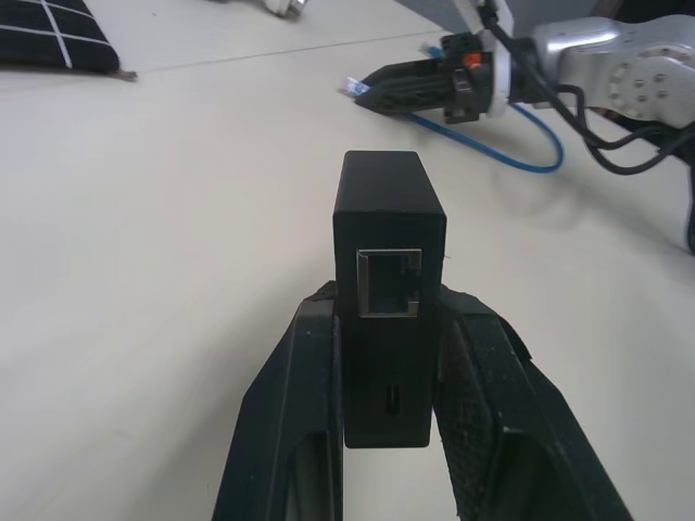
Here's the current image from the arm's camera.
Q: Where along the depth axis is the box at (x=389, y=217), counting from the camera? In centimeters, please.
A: Around 7.4 cm
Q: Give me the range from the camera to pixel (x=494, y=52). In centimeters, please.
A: Around 30.5 cm
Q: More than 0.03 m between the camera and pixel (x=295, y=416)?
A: Yep
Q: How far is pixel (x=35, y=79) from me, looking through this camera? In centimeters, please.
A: Around 23.5 cm
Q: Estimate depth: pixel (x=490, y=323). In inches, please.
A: Around 2.9 in
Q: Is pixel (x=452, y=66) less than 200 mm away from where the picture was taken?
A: Nope
